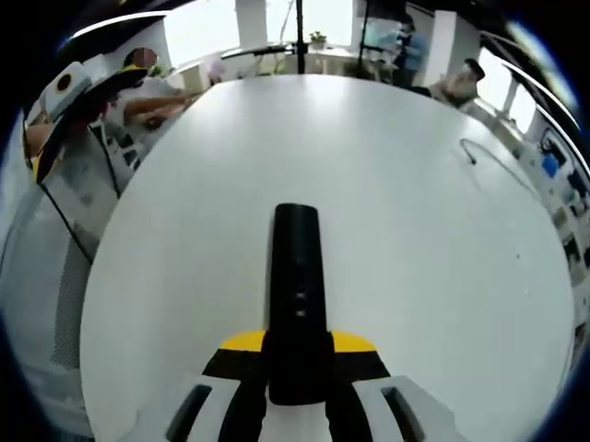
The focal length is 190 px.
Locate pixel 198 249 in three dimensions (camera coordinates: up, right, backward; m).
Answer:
(-0.012, -0.087, -0.159)

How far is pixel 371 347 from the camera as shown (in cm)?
8.1

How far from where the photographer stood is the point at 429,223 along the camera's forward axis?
17.0 cm

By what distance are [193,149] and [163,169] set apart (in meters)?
0.054

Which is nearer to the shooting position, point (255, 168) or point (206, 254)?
point (206, 254)

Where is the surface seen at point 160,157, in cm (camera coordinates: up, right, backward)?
(12.8, -22.0, -24.3)

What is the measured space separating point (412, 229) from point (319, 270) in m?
0.110

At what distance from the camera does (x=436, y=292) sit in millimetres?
133

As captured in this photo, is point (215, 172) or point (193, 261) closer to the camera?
point (193, 261)

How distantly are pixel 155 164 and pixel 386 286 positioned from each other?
1.129ft

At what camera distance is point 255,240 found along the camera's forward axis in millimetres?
162

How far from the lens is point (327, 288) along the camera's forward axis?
0.461 feet

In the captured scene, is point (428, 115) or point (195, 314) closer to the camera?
point (195, 314)

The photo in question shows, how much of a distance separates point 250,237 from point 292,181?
0.249 feet

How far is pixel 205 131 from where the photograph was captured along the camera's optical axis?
0.273m

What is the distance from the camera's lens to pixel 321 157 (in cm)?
22.0

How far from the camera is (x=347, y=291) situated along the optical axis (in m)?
0.139

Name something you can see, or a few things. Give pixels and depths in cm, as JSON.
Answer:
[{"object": "white desk", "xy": [442, 276], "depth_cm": 14.0}, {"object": "black remote", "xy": [297, 276], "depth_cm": 11.8}]
